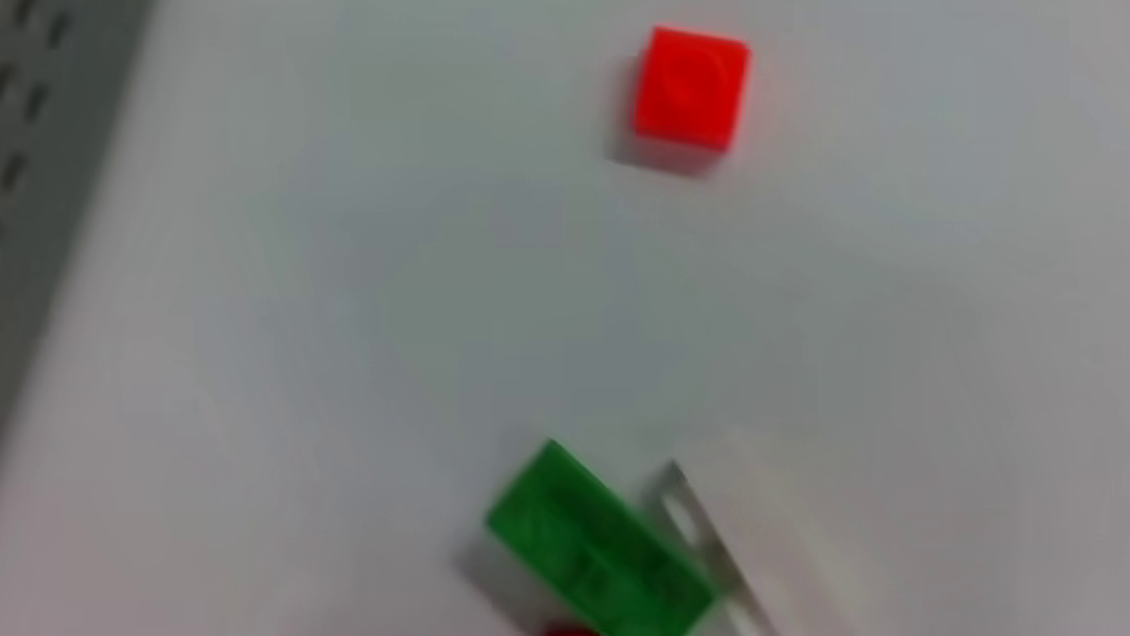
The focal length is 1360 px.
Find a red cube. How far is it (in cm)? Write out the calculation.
Pixel: (688, 88)
Edges: (681, 139), (699, 37)
Size in pixels = sqrt((699 - 681)^2 + (139 - 37)^2) = 104 px
Physical size ≈ 1.6 cm
Depth = focal length * physical size / size in pixels = 1360 * 1.6 / 104 = 20.9 cm
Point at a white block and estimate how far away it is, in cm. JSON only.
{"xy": [751, 574], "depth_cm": 19.0}
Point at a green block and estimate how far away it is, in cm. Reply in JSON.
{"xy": [598, 558], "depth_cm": 19.6}
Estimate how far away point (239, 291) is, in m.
0.221
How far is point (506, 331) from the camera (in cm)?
21.5
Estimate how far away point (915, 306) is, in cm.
20.8
